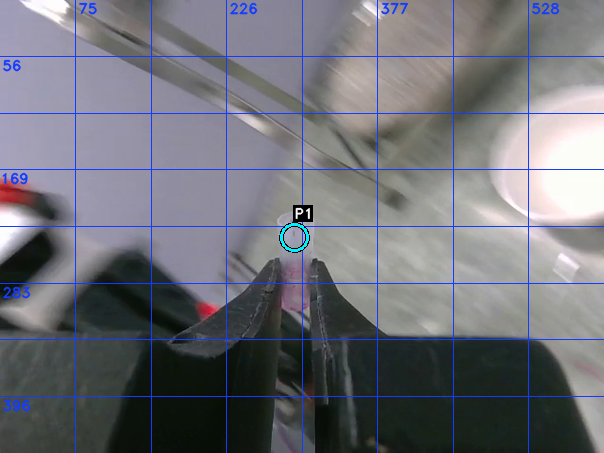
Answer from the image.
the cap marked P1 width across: 1.2 centimetres
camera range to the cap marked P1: 13.7 centimetres
